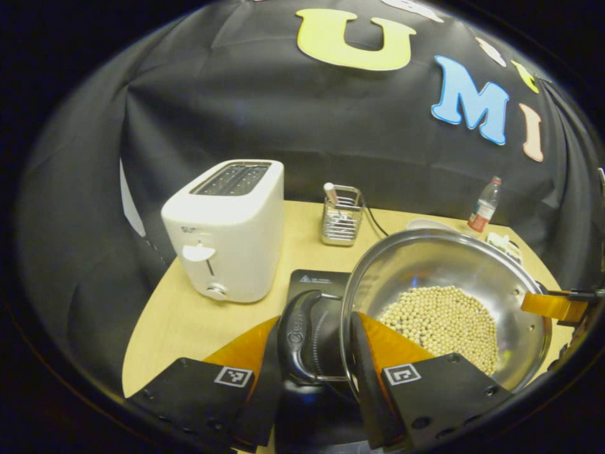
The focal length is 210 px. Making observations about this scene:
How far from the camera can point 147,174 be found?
0.475 metres

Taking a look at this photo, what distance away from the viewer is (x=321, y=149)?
19.31 inches

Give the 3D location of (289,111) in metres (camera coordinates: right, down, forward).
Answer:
(-0.037, -0.327, 0.428)

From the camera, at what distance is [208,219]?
19.4 cm

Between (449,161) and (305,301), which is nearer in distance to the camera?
(305,301)

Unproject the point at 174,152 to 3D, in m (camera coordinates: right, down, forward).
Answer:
(-0.370, -0.243, 0.456)

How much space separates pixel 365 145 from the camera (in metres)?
0.482

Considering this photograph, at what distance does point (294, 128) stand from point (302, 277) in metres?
0.407

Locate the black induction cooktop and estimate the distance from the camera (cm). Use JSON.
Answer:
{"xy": [315, 280], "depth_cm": 27.3}

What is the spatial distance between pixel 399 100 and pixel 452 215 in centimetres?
48.6

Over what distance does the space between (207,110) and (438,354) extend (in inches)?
27.20

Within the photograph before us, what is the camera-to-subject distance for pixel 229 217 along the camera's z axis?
0.196 metres

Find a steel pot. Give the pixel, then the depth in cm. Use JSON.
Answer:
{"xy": [447, 264], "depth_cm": 21.9}

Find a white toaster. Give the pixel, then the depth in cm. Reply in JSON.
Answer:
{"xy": [227, 234], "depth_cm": 20.1}

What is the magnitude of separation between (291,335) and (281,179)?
0.951ft

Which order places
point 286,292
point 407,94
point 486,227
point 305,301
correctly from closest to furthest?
point 305,301
point 286,292
point 407,94
point 486,227

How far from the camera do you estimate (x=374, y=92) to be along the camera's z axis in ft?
1.277

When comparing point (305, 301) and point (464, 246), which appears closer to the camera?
point (305, 301)

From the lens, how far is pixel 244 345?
9.4 centimetres

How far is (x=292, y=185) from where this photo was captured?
553mm

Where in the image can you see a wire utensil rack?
(341, 217)
